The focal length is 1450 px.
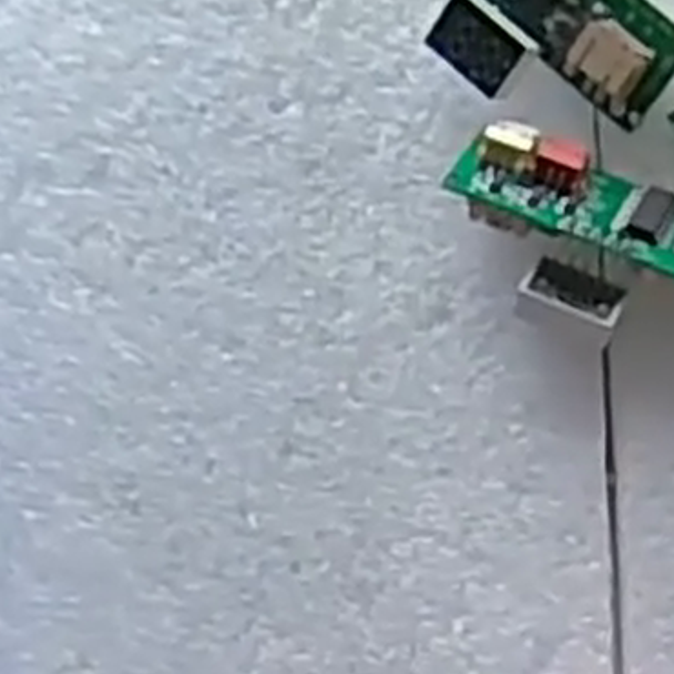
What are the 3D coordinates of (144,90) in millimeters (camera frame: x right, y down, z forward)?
(-25, -33, 202)

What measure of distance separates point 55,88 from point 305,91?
34 millimetres

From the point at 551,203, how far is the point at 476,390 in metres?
0.025

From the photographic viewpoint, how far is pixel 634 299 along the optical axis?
0.180m

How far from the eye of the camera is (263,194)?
0.196 m

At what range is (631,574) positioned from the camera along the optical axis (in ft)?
0.575

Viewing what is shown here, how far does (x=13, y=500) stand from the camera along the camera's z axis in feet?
0.633

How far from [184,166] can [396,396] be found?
0.043 meters

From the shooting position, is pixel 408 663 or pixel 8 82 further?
pixel 8 82

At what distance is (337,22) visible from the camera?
19.9 cm

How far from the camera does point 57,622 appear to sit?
0.189 m

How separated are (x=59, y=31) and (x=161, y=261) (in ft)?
0.117

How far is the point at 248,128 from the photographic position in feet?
0.650

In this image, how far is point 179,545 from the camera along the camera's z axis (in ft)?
0.615

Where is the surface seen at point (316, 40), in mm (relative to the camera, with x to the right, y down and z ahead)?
(-2, -39, 199)

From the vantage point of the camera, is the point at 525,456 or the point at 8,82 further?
the point at 8,82

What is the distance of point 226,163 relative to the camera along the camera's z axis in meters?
0.198

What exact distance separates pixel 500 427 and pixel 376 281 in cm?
2.5

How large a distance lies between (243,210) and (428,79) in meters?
0.030

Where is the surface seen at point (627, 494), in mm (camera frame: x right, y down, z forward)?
(36, 19, 177)
